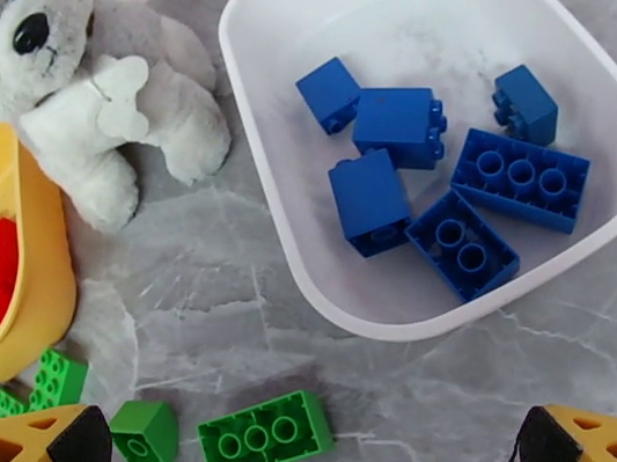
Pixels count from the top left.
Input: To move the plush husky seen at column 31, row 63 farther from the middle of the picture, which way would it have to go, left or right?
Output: left
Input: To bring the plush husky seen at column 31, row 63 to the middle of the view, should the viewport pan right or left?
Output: left
